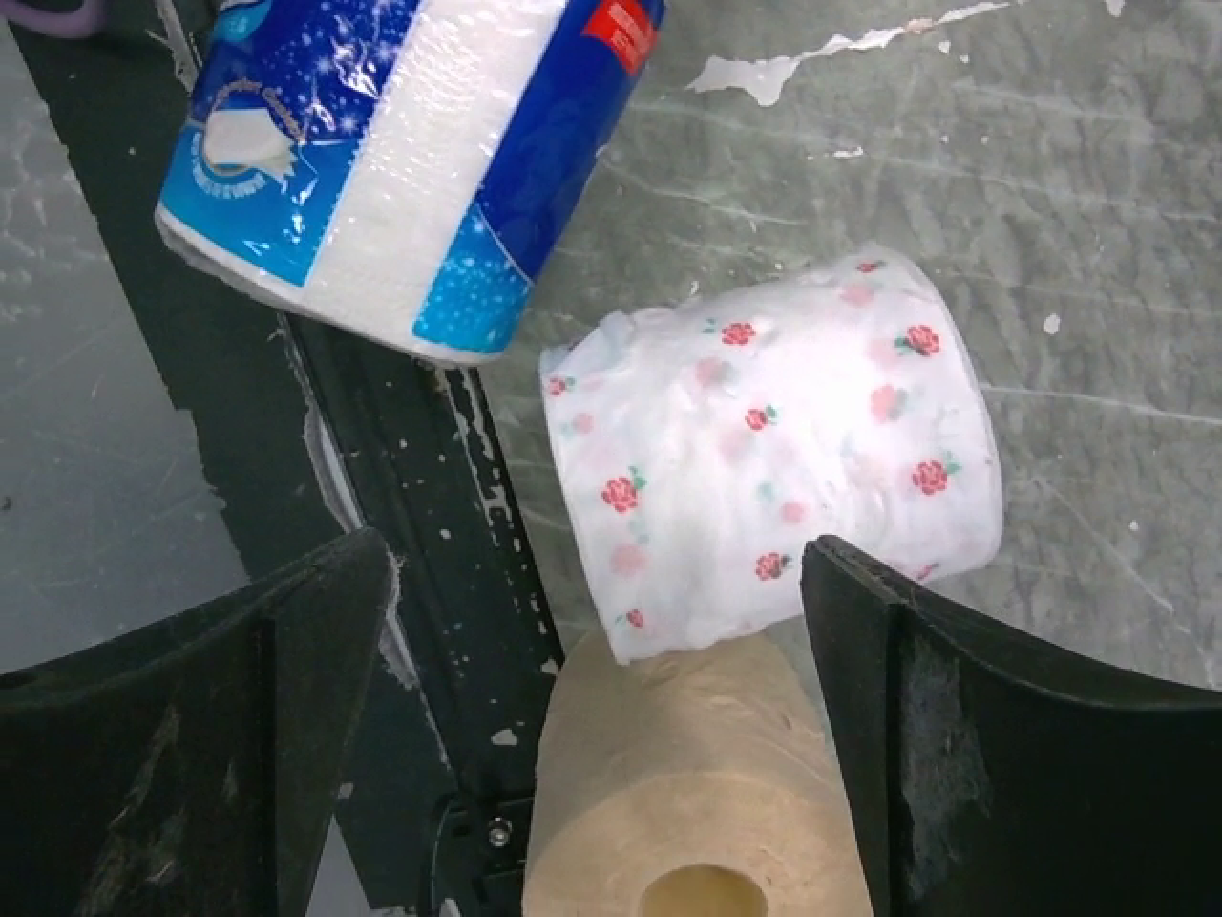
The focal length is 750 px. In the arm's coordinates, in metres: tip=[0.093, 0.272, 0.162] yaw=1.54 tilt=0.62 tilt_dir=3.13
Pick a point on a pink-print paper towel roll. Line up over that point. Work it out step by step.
Pink-print paper towel roll: pixel (732, 428)
Going straight down, the gripper lands at: (615, 463)
Error right in the image ≈ 0.031 m
Error up in the image ≈ 0.010 m
Image right, in the arm's axes = (cos(yaw), sin(yaw)) = (cos(1.54), sin(1.54)) = (0.031, 1.000)
Image up, in the arm's axes = (-sin(yaw), cos(yaw)) = (-1.000, 0.031)
Move = error right × image right + error up × image up = 0.031 × (0.031, 1.000) + 0.010 × (-1.000, 0.031) = (-0.009, 0.031) m
New position = tip + move = (0.093, 0.272) + (-0.009, 0.031) = (0.084, 0.303) m
Length of the move = √((-0.009)² + 0.031²) = 0.032 m
Lined up to begin with (within 0.02 m)? 0.032 ≥ 0.02, so no
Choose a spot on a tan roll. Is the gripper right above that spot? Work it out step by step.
Tan roll: pixel (690, 797)
Going straight down, the gripper lands at: (615, 463)
Error right in the image ≈ 0.022 m
Error up in the image ≈ -0.101 m
Image right, in the arm's axes = (cos(yaw), sin(yaw)) = (cos(1.54), sin(1.54)) = (0.031, 1.000)
Image up, in the arm's axes = (-sin(yaw), cos(yaw)) = (-1.000, 0.031)
Move = error right × image right + error up × image up = 0.022 × (0.031, 1.000) + (-0.101) × (-1.000, 0.031) = (0.102, 0.019) m
New position = tip + move = (0.093, 0.272) + (0.102, 0.019) = (0.195, 0.291) m
Length of the move = √(0.102² + 0.019²) = 0.104 m
Lined up (within 0.02 m)? 0.104 ≥ 0.02, so no
